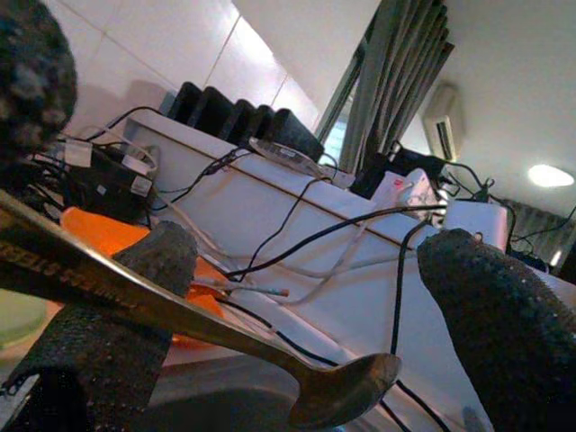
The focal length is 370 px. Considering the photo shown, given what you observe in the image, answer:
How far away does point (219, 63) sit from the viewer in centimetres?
97.1

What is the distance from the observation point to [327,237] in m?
0.506

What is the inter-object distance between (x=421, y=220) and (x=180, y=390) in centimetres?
33.9

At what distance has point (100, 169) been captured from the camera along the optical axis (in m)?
0.648

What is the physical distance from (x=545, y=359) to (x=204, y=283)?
35.7cm

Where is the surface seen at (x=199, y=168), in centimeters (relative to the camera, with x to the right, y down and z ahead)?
(-16.1, -8.6, 67.8)

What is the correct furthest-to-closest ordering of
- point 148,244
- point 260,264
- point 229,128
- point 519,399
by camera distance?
point 229,128, point 260,264, point 148,244, point 519,399

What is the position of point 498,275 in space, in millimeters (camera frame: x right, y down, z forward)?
(44, 13, 74)

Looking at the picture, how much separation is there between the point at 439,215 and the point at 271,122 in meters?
0.359

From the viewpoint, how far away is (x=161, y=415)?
0.895 feet

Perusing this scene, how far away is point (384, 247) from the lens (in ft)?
1.534

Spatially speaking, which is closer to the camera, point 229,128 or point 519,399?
point 519,399

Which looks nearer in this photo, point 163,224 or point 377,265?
point 163,224

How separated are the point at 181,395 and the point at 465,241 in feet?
0.918

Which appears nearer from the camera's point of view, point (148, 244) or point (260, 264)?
point (148, 244)

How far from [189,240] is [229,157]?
0.521 meters

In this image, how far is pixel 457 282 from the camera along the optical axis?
0.083 m

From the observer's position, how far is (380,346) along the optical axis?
1.463 ft

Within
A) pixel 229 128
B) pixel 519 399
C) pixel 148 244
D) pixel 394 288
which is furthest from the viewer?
pixel 229 128

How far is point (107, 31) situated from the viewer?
0.751 meters

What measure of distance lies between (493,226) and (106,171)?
0.612m

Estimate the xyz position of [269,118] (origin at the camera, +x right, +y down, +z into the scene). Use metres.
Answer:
(-0.031, -0.193, 0.726)

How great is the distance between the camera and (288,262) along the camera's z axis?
52.8 centimetres
